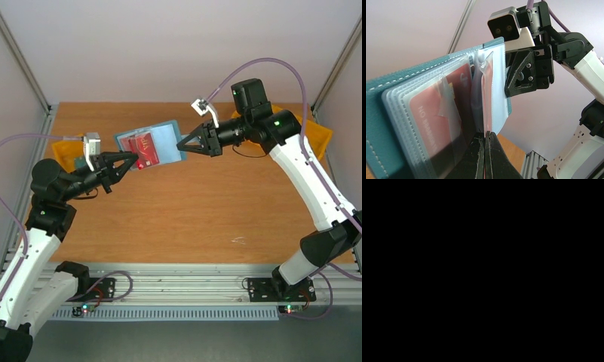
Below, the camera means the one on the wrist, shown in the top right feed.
From the hand's current position, the teal cover at [377, 123] is to the left.
To point straight at the teal cover at [377, 123], the robot's hand shifts in its camera picture up.
